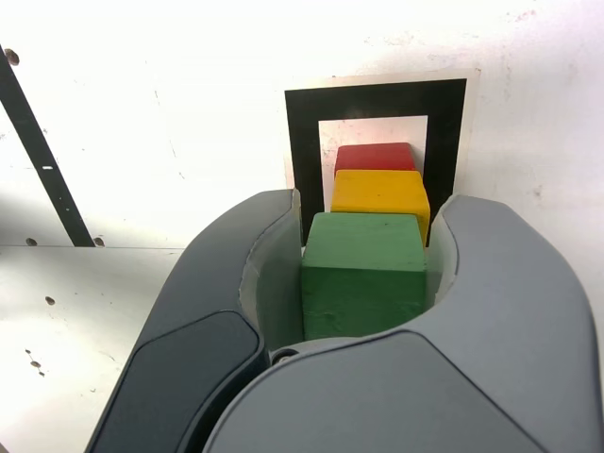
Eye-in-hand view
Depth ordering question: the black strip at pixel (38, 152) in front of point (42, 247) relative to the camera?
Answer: Yes.
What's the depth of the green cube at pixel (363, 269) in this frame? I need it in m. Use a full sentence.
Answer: The estimated depth of the green cube at pixel (363, 269) from the camera is 0.113 meters.
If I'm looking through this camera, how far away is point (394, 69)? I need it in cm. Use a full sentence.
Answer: Seen from the camera, point (394, 69) lies at a depth of 19.4 centimeters.
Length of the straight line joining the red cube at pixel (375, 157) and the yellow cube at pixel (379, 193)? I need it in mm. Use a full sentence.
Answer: The segment joining the red cube at pixel (375, 157) and the yellow cube at pixel (379, 193) has a length of 50 millimeters.
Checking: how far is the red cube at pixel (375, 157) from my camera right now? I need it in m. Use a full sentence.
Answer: The red cube at pixel (375, 157) has a depth from the camera of 0.202 meters.
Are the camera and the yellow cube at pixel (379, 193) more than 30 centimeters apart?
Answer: No.
